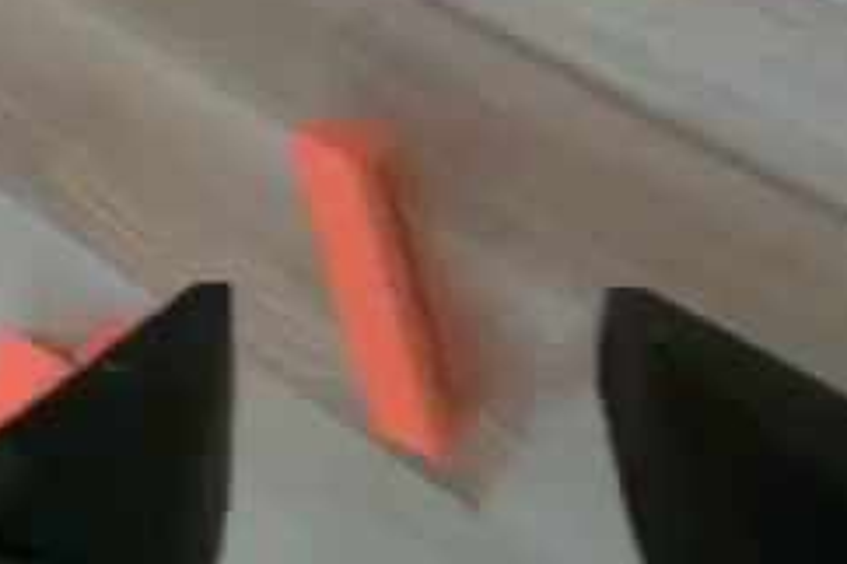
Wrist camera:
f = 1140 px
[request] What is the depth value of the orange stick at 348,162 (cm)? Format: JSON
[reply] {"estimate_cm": 20}
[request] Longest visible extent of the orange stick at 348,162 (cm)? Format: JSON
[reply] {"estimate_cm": 6}
